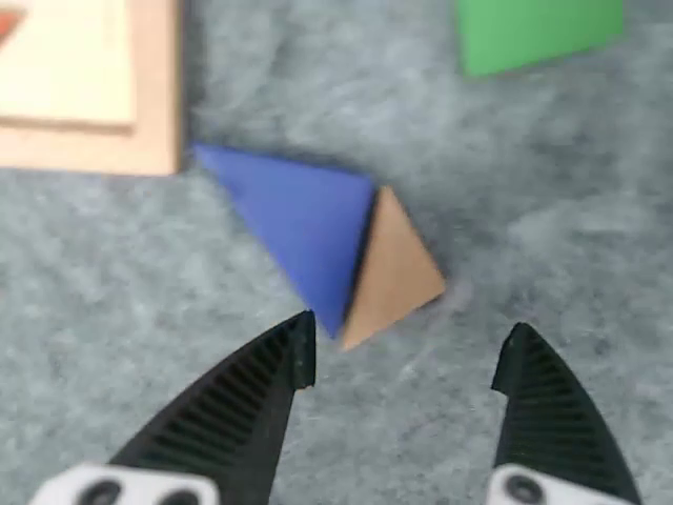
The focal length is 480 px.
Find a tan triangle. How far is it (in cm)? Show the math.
Pixel: (394, 269)
Opposite edges: (361, 266), (445, 288)
Span in the image = √((445 - 361)² + (288 - 266)²) = 87 px
Real span ≈ 2.4 cm
Depth = focal length · real span / span in the image = 480 · 2.4 / 87 = 13.2 cm
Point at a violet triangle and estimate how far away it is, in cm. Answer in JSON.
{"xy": [300, 215], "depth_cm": 12.7}
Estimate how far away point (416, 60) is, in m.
0.12
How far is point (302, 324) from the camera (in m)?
0.12
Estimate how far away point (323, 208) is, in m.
0.13
